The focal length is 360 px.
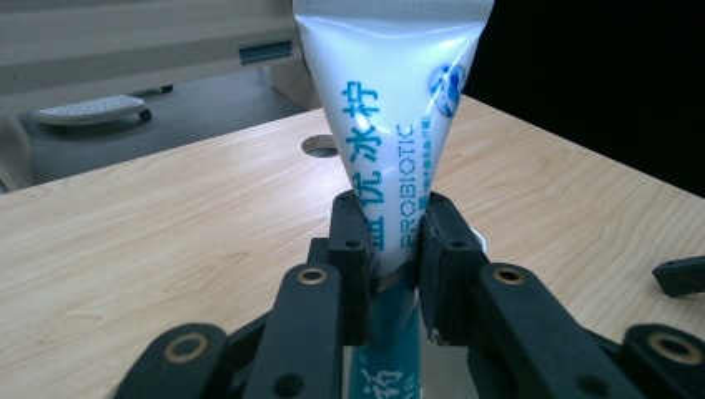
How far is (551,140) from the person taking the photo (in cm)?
41.7

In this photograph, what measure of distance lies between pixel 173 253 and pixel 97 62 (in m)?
1.130

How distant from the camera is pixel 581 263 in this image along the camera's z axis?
0.892ft

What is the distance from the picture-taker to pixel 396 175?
83 millimetres

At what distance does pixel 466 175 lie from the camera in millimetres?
359

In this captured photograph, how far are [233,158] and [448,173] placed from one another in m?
0.220

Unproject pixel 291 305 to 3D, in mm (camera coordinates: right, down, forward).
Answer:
(-11, 18, 63)

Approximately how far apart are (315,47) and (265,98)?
6.320 feet

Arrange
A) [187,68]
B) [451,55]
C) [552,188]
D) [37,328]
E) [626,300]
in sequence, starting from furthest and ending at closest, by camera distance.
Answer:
[187,68], [552,188], [626,300], [37,328], [451,55]

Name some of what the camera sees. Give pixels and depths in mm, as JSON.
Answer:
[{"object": "tube", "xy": [391, 125], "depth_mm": 80}]

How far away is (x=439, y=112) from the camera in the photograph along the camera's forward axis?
0.080m

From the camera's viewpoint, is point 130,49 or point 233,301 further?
point 130,49

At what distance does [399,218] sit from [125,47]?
1.324 metres

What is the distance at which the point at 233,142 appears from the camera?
1.315ft

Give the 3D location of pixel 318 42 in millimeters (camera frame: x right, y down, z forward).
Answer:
(-7, -34, 78)

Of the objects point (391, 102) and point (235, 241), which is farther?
point (235, 241)

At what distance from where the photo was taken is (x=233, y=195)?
328 millimetres

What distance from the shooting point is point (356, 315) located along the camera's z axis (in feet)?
0.259
